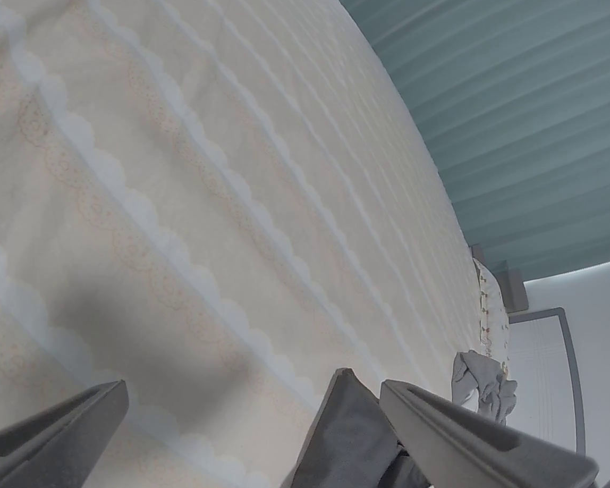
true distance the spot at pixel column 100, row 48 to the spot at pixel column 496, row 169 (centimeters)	170.5
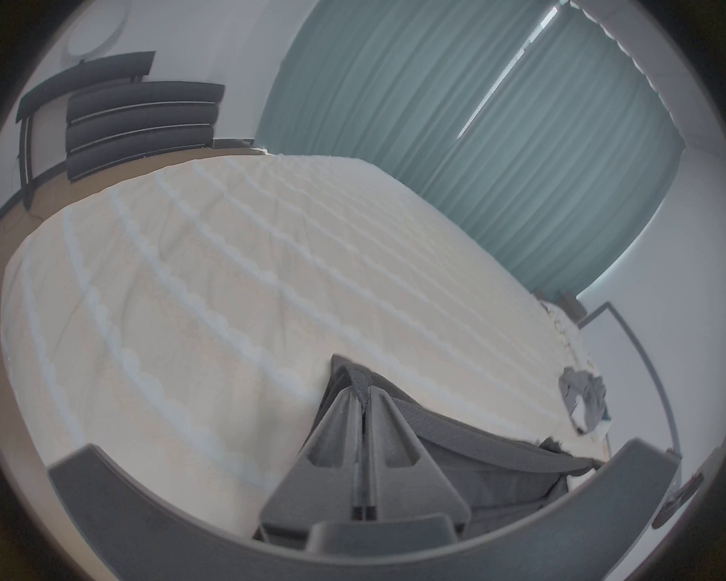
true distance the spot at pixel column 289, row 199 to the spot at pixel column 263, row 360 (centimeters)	28.9
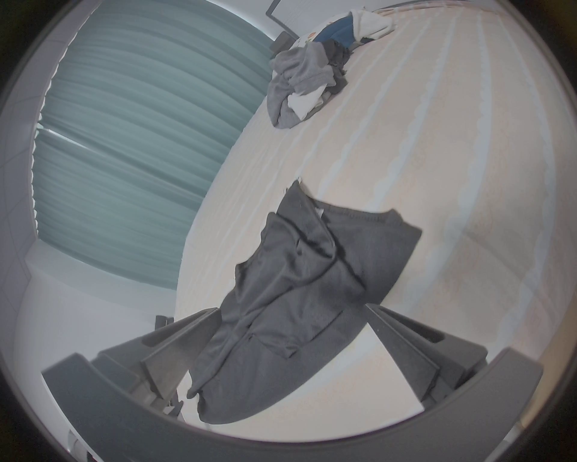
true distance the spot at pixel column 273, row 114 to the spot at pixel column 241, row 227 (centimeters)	32.1
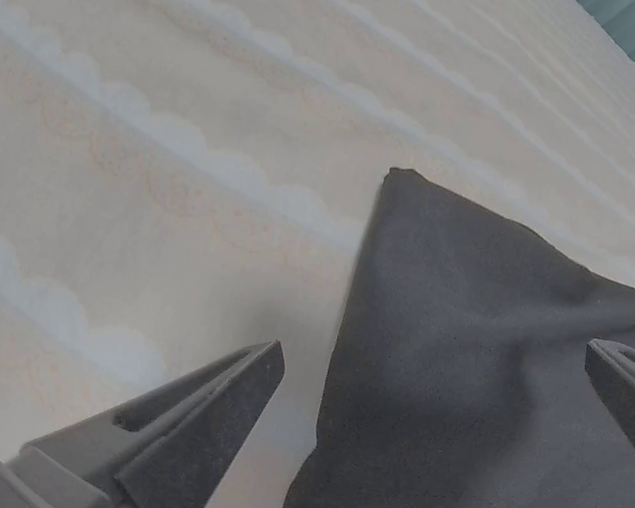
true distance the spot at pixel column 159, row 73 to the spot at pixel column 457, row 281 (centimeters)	15.9
